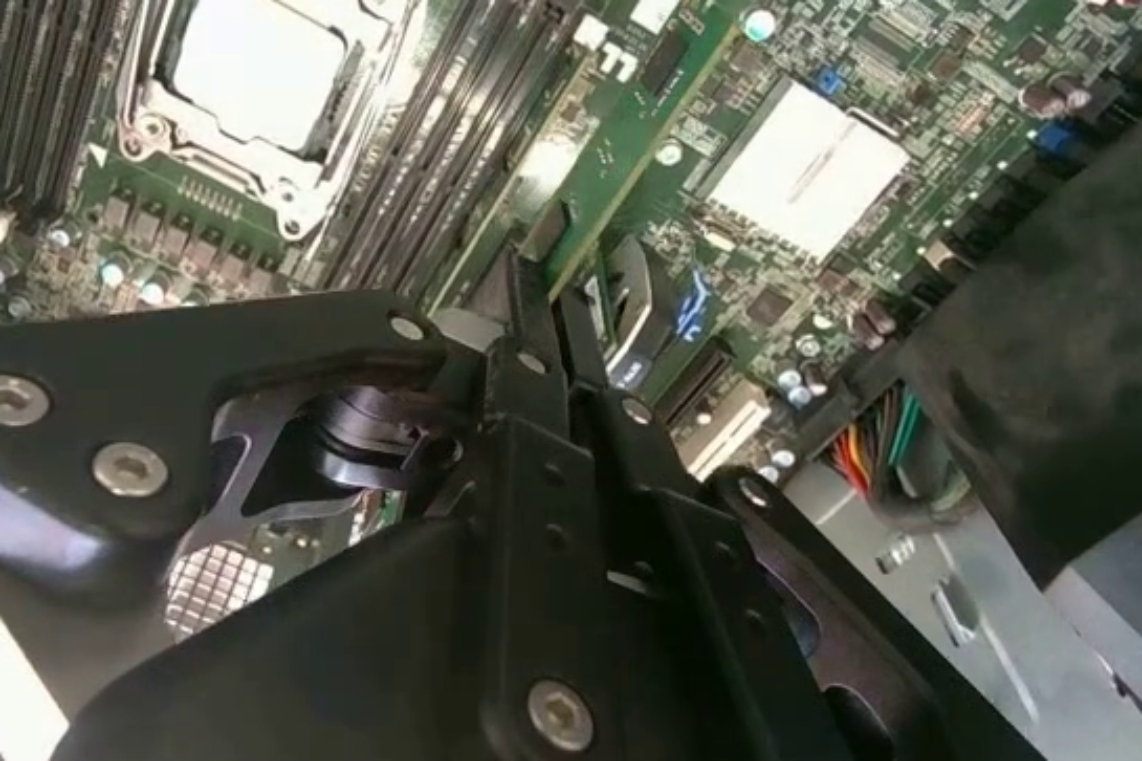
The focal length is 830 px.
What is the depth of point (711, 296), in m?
0.28
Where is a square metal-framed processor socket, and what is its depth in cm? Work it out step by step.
Position in the image: (275, 36)
Opposite edges: (136, 18), (386, 101)
Size in the image = √((386 − 136)² + (101 − 18)²) = 263 px
Physical size ≈ 7.6 cm
Depth = focal length × physical size ÷ size in the image = 830 × 7.6 ÷ 263 = 24.0 cm
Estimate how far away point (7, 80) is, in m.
0.25
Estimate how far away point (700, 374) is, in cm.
29.3
